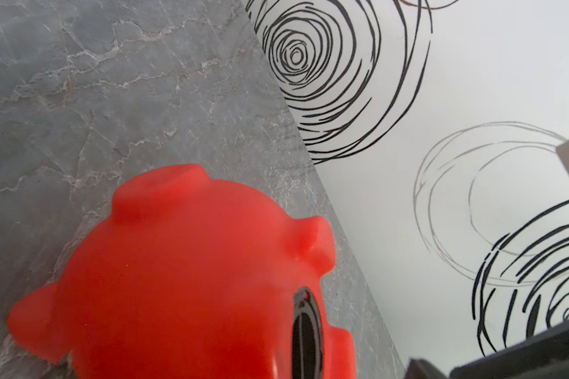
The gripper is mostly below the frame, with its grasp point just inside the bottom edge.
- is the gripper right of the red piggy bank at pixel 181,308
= yes
